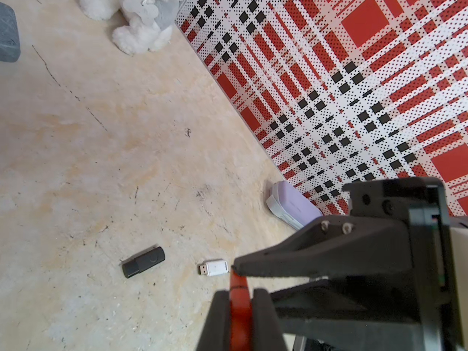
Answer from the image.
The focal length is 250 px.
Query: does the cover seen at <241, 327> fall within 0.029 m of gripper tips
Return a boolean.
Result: True
